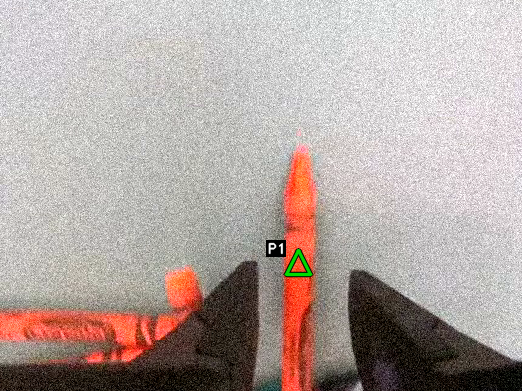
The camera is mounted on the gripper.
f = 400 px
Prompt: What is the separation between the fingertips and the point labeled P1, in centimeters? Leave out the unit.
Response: 0.7

